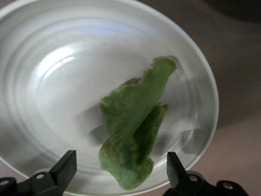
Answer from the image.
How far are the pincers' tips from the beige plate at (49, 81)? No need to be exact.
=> 10 centimeters
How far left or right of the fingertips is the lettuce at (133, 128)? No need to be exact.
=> 1 centimeter to the right
